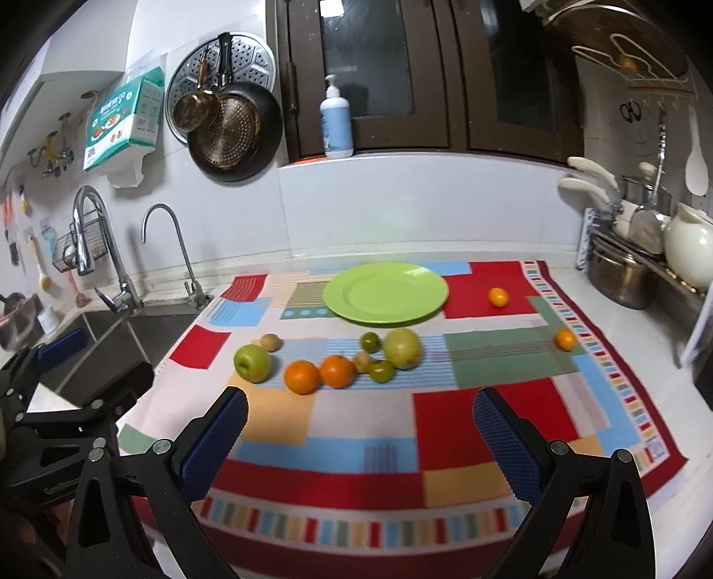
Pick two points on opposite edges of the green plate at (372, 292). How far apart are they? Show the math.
Physical span ≈ 21.8 cm
Edges: (323, 293), (448, 293)
Span in pixels = 448 - 323 = 125 px
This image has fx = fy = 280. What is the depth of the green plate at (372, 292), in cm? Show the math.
Distance from the camera = focal length × physical span / span in pixels = 280 × 21.8 / 125 = 48.8 cm
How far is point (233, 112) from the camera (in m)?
0.391
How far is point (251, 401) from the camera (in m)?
0.303
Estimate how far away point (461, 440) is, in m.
0.238
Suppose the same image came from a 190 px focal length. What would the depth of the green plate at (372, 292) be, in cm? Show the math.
Distance from the camera = focal length × physical span / span in pixels = 190 × 21.8 / 125 = 33.1 cm
